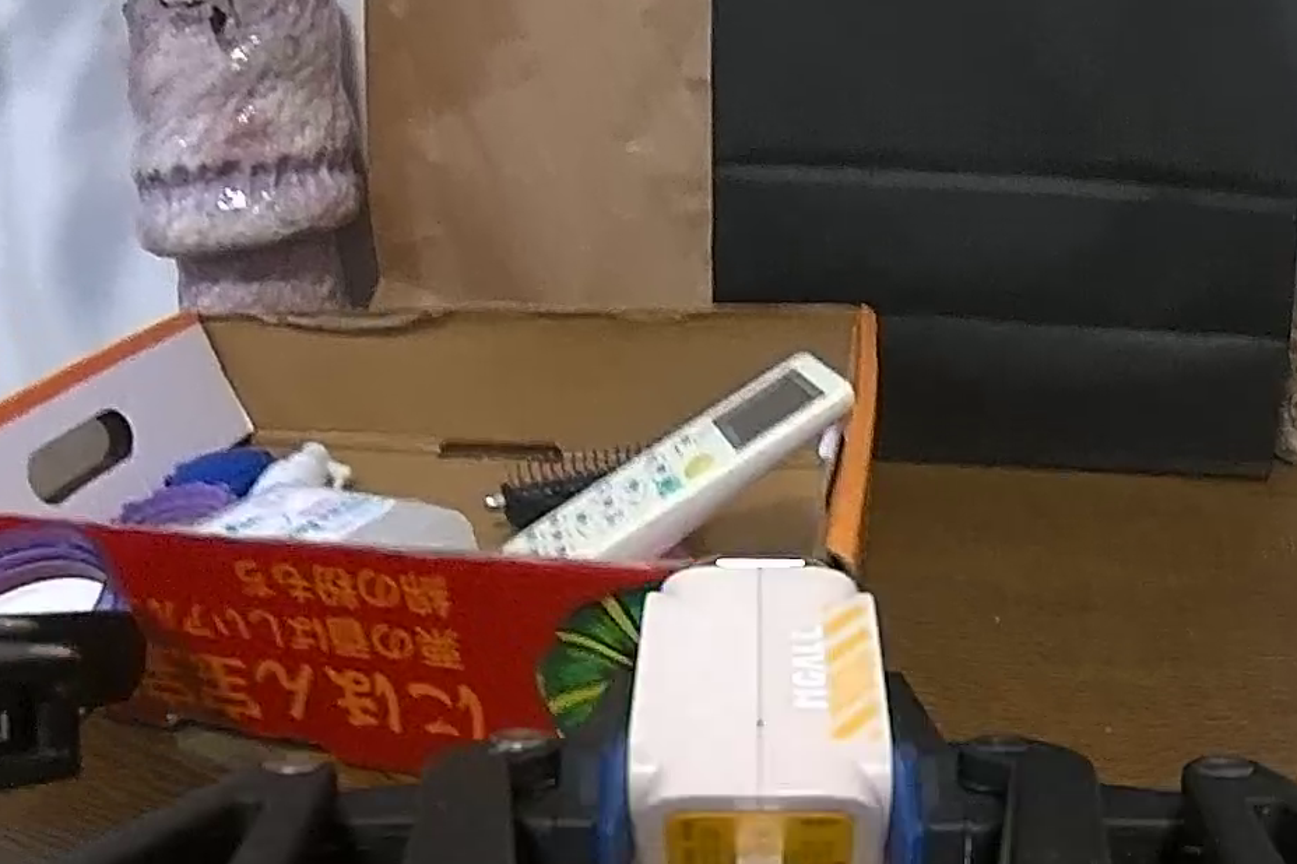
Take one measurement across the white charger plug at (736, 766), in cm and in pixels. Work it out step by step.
Real span: about 2.9 cm
Opposite edges: (628, 766), (893, 766)
Apparent span = 893 - 628 = 265 px
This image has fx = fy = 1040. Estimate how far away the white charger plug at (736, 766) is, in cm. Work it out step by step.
Depth = focal length * real span / apparent span = 1040 * 2.9 / 265 = 11.4 cm
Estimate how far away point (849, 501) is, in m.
0.241
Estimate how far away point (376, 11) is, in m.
0.507
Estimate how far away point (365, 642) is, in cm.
23.4
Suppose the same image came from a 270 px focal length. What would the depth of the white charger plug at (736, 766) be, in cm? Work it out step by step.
Depth = focal length * real span / apparent span = 270 * 2.9 / 265 = 3.0 cm
